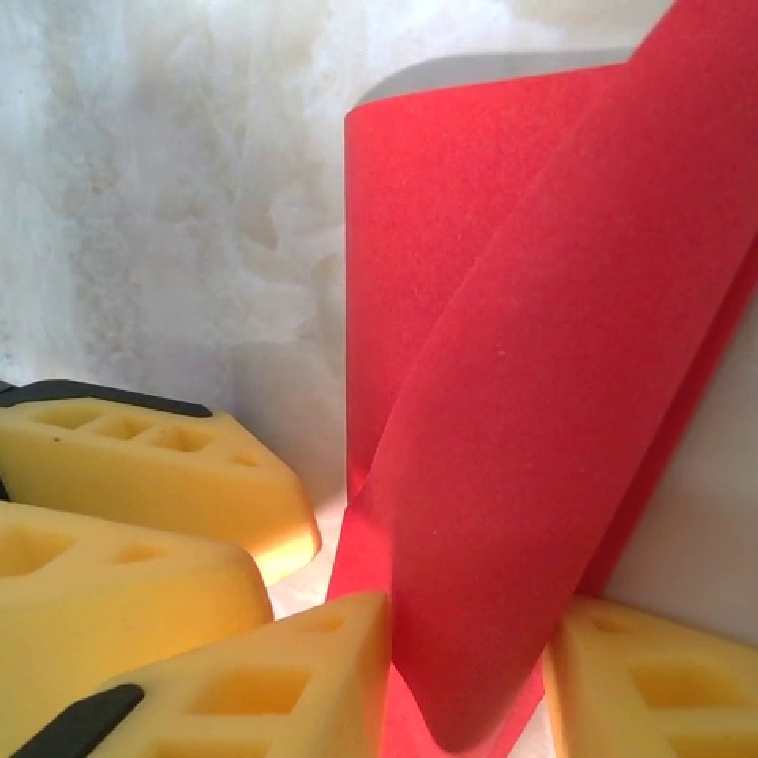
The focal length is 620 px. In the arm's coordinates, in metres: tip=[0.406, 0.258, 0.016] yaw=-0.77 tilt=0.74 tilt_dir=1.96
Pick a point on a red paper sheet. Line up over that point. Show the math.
Red paper sheet: at (564, 236)
Going straight down, the gripper lands at: (472, 620)
Error right in the image ≈ 0.017 m
Error up in the image ≈ 0.056 m
Image right, in the arm's axes = (cos(yaw), sin(yaw)) = (cos(-0.77), sin(-0.77)) = (0.718, -0.696)
Image up, in the arm's axes = (-sin(yaw), cos(yaw)) = (0.696, 0.718)
Move = error right * image right + error up * image up = 0.017 * (0.718, -0.696) + 0.056 * (0.696, 0.718) = (0.051, 0.028) m
Goal = tip + move = (0.406, 0.258) + (0.051, 0.028) = (0.457, 0.286) m
Distance to move = sqrt(0.051^2 + 0.028^2) = 0.058 m
Lined up before the move (within 0.02 m)? 0.058 >= 0.02, so no
